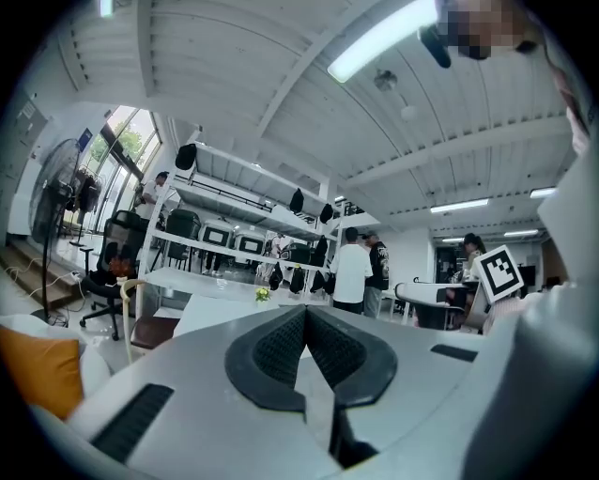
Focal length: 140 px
* **distance from camera to the surface at 239,174:** 1.5 m
* **camera-to-surface at 419,177 distance:** 2.0 m
* **the surface at 202,267 compared to the surface at 299,256, nearer:** the surface at 299,256
* **camera range to the surface at 337,287:** 1.6 m
